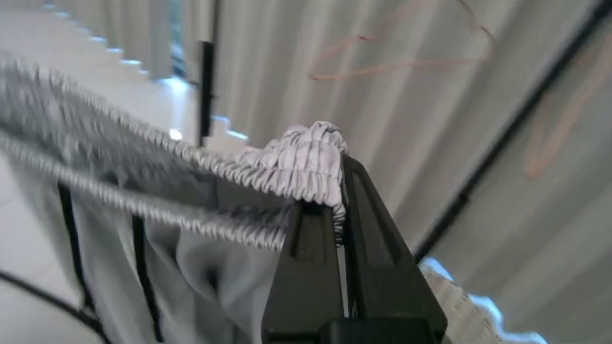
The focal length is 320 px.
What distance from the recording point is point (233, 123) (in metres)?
1.87

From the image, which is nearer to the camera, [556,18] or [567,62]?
[567,62]

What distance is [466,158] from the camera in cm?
114.3

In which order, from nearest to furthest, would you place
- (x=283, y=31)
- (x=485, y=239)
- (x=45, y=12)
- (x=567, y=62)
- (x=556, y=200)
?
1. (x=567, y=62)
2. (x=556, y=200)
3. (x=485, y=239)
4. (x=283, y=31)
5. (x=45, y=12)

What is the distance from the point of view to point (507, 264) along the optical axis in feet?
3.92

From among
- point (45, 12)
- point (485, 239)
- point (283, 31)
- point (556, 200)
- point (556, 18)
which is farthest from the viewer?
point (45, 12)

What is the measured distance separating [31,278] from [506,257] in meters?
1.63

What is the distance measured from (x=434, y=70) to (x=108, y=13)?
7.092ft

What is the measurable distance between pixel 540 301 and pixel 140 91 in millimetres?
2258

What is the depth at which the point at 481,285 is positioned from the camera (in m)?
1.28

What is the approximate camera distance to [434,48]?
3.554 ft

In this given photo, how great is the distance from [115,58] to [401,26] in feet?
6.56

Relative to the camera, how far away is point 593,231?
0.99 meters

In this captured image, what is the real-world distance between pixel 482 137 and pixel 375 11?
58.4 cm

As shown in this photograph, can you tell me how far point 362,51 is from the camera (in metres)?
1.23

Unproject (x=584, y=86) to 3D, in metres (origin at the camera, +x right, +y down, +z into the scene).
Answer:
(0.778, -0.239, 0.887)

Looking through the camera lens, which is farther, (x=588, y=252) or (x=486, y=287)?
(x=486, y=287)

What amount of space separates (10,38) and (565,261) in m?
3.21

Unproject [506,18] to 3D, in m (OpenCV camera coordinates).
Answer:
(0.587, -0.450, 0.931)

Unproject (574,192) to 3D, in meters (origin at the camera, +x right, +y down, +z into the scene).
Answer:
(0.841, 0.064, 0.994)

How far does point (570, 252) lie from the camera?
104.7cm

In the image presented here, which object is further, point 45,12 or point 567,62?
point 45,12

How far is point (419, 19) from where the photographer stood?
3.536 ft
